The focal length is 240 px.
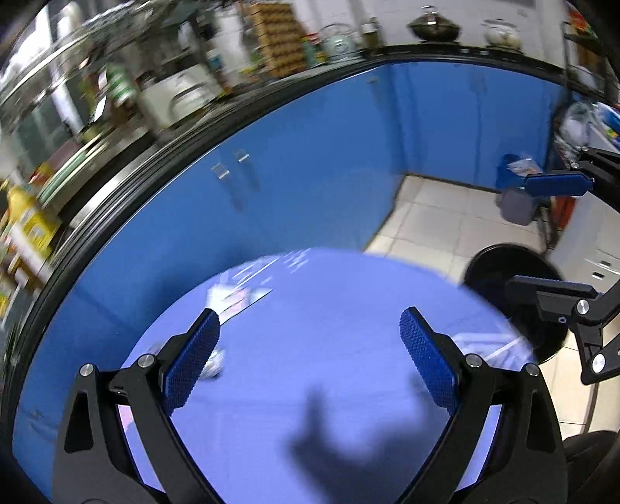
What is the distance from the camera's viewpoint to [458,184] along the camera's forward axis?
1.22 meters

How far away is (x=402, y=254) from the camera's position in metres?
1.03

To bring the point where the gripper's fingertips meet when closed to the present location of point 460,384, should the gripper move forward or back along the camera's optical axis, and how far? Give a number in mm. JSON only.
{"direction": "back", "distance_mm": 70}

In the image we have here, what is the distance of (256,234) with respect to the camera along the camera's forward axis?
0.55 metres

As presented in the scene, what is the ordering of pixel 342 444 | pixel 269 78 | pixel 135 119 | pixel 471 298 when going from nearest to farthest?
pixel 342 444
pixel 471 298
pixel 135 119
pixel 269 78

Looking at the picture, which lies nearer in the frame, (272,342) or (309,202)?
(272,342)

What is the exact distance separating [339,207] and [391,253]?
39.4 cm

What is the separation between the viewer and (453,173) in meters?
1.18

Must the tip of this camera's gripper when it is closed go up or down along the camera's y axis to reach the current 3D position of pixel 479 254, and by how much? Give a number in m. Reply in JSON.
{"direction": "up", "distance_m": 0.026}

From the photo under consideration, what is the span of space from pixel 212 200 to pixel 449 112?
1.21 metres

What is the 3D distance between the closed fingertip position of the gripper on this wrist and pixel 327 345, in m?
0.13

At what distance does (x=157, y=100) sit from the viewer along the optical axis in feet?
1.97

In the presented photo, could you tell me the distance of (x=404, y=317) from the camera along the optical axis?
0.355ft

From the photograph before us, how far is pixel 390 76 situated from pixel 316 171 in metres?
0.82

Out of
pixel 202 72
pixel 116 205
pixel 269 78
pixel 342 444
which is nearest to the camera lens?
pixel 342 444

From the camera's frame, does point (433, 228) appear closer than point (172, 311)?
No

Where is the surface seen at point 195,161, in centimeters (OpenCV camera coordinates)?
(-20.7, -15.9, 37.9)

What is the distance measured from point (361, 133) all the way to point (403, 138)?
1.920 feet

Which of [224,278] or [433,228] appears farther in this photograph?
[433,228]

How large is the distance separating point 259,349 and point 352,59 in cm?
146.5

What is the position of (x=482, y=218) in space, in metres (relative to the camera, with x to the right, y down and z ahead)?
(0.905, -0.158, 1.003)

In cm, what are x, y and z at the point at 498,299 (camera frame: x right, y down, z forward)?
(41.9, 11.1, 39.8)

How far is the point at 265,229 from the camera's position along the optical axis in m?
0.57

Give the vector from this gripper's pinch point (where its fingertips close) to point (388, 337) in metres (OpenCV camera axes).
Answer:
(0.081, 0.056, 0.093)

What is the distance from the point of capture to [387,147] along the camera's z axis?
103.8cm

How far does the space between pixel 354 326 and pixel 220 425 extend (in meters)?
0.19

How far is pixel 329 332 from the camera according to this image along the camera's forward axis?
9.78 inches
